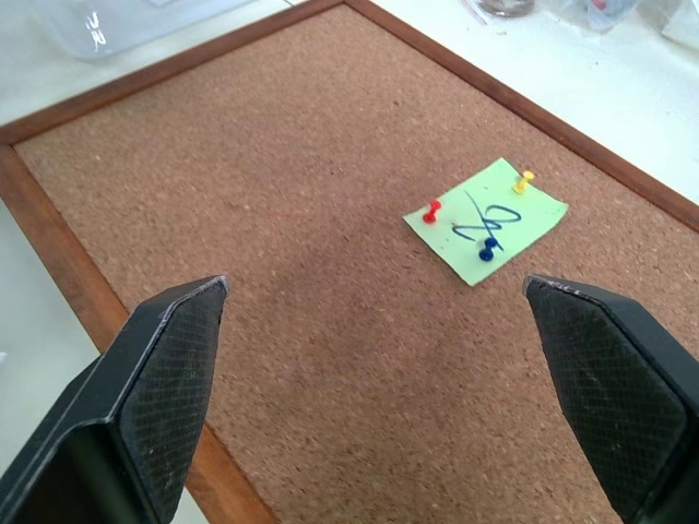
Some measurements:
Distance of the point at x=674, y=428 from the lens? Answer: roughly 5.8 centimetres
Does the point at x=673, y=168 fall at a range of less than 50 centimetres from the camera? Reply YES or NO. Answer: YES
Give the depth of the point at x=445, y=292 relative to the camera. Answer: roughly 21.1 centimetres
i need the depth for the point at x=205, y=497 Answer: roughly 16.1 centimetres
Tell me if the point at x=299, y=213 is nearer to the camera than 60 centimetres. Reply YES or NO. Answer: YES
